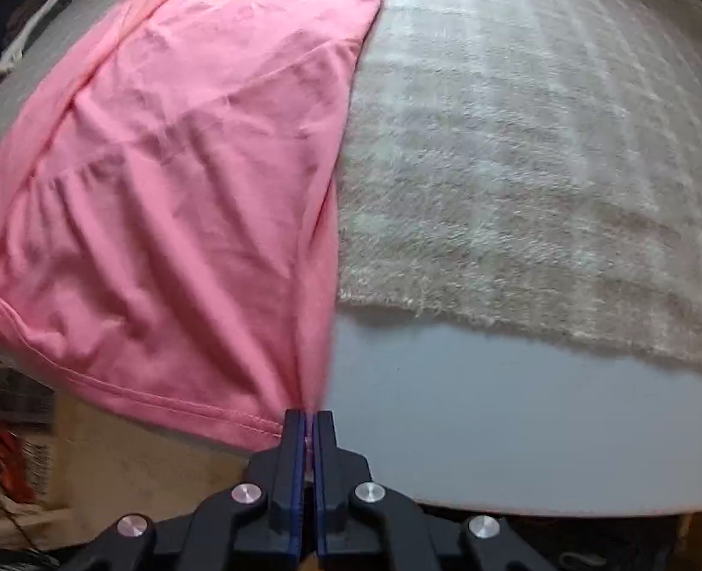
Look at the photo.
depth of pixel (44, 239):
19cm
nearest to cam (pixel (593, 314)|the shirt at (163, 175)):
pixel (593, 314)
distance from camera to pixel (23, 474):
73cm
the blanket at (548, 132) / the shirt at (163, 175) distance:
25cm
the blanket at (548, 132) depth from viewpoint:
20cm
